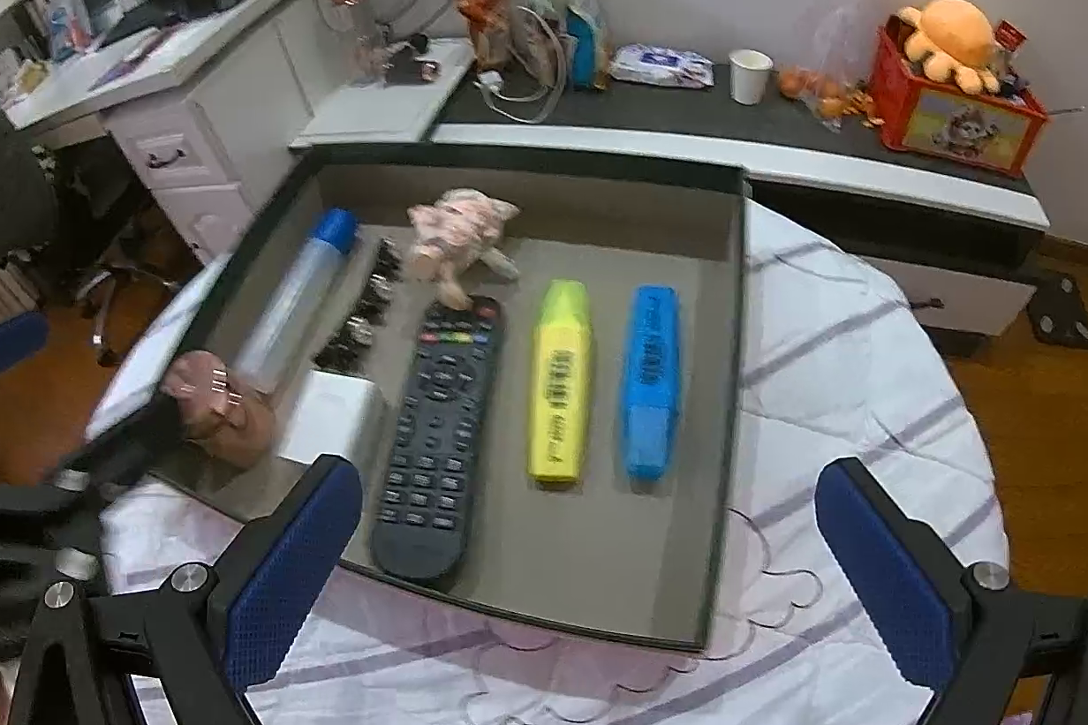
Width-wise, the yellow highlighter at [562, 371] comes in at 27 mm.
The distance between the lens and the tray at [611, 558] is 214 mm.
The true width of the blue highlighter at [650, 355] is 26 mm.
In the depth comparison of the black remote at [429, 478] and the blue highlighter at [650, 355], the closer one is the black remote.
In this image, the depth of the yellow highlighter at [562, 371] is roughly 251 mm.
